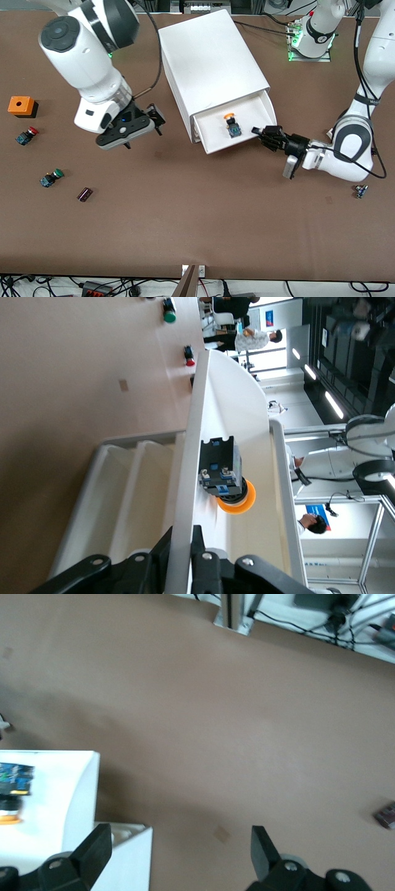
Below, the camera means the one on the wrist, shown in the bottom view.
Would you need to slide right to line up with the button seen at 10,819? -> Nope.
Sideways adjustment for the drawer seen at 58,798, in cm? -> 17.6 centimetres left.
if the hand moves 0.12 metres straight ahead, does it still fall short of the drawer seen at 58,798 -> Yep.
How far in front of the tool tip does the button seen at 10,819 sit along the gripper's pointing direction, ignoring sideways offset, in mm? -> 156 millimetres.
